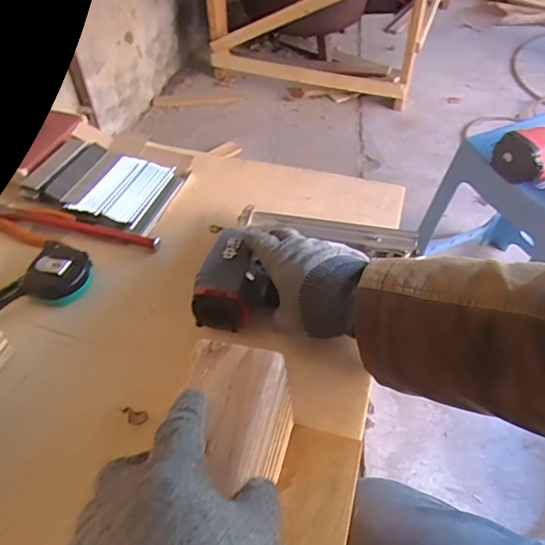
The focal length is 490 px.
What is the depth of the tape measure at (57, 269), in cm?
54.6
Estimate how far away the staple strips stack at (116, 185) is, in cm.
64.7
